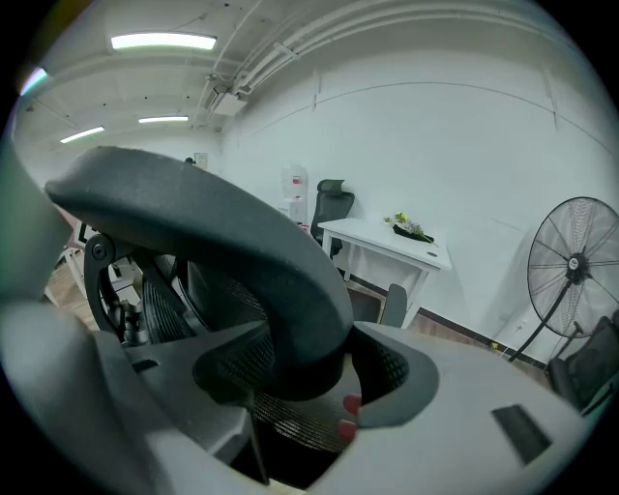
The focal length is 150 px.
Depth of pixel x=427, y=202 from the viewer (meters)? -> 1.10 m
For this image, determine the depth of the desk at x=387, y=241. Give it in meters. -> 0.98 m
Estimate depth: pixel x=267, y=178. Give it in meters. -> 2.79 m
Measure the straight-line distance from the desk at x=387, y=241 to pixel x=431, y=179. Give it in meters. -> 0.80 m
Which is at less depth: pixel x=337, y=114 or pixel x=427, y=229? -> pixel x=427, y=229
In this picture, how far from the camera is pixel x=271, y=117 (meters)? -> 2.34 m
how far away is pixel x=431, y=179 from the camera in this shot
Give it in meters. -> 1.03 m
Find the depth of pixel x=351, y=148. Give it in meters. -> 1.49 m
